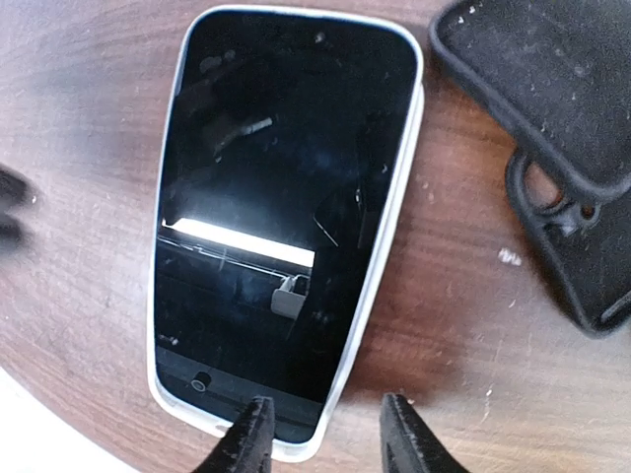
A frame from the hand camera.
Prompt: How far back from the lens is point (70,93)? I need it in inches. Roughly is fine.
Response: 5 in

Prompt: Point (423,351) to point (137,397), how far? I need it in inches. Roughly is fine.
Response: 5 in

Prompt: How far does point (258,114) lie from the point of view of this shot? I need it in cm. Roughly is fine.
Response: 9 cm

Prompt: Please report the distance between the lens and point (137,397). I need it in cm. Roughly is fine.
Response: 14 cm

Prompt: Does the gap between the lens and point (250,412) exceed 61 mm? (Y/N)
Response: Y

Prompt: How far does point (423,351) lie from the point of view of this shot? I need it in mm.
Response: 108 mm

